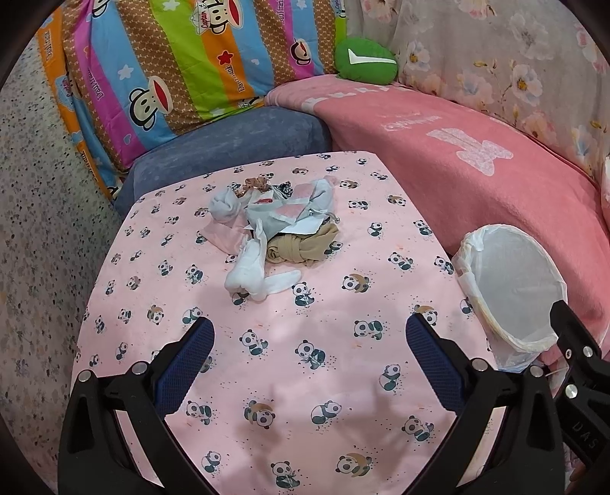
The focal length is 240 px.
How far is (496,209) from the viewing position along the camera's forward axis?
374 millimetres

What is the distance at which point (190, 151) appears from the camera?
0.671m

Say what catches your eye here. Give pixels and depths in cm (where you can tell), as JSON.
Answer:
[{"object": "striped monkey-print quilt", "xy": [171, 68]}, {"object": "blue cushion", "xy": [228, 152], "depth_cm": 65.1}, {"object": "pink panda-print table cover", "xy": [305, 380], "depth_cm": 22.6}]

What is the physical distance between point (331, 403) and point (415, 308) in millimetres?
154

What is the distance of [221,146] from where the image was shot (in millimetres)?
667

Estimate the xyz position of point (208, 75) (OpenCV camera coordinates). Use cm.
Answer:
(-41.1, -70.2, 68.6)

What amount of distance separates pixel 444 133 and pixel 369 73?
74.3 cm

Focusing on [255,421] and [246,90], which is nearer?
[255,421]

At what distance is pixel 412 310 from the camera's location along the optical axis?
10.60 inches

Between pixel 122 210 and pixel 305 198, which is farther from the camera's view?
pixel 122 210

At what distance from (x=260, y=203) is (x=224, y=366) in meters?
0.253

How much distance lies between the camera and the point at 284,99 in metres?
0.872

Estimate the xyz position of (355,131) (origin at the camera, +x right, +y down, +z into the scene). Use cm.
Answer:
(13.6, -35.9, 63.9)

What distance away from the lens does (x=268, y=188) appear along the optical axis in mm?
421

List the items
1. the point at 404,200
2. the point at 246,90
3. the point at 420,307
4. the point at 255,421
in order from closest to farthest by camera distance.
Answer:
the point at 255,421
the point at 420,307
the point at 404,200
the point at 246,90

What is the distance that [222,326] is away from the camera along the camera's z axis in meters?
0.275

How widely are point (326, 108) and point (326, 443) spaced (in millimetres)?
875

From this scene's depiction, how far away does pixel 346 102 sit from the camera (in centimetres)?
70.5
